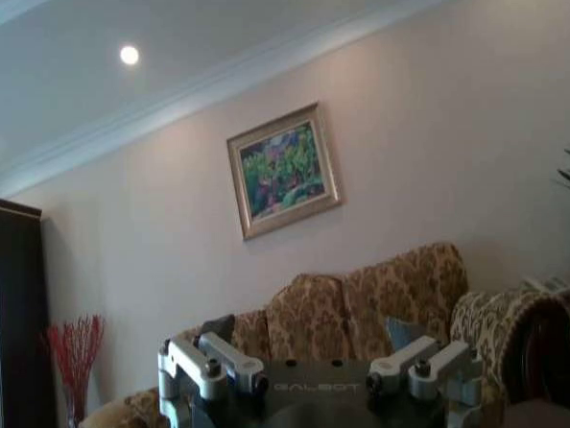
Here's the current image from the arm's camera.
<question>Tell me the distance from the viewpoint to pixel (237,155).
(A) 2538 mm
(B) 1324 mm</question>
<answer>(A) 2538 mm</answer>
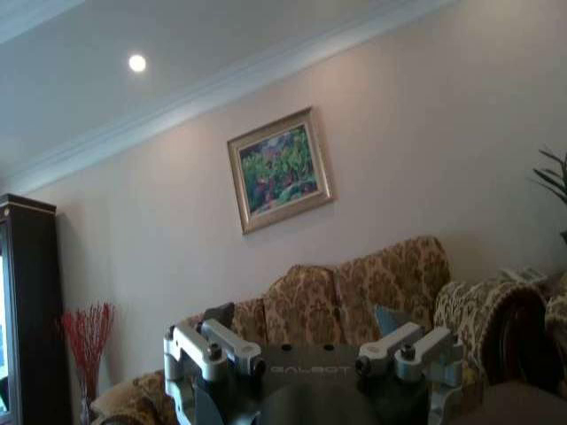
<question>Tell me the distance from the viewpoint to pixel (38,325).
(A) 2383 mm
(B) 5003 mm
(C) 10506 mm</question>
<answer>(A) 2383 mm</answer>
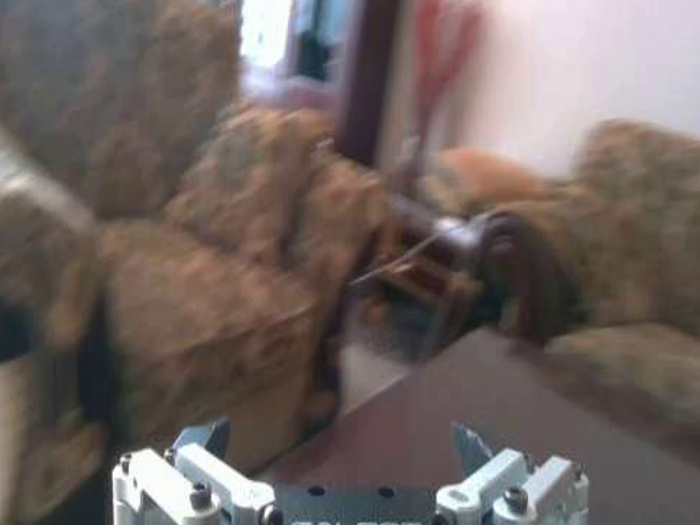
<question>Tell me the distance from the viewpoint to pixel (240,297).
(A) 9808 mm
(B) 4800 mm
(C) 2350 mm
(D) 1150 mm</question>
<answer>(D) 1150 mm</answer>
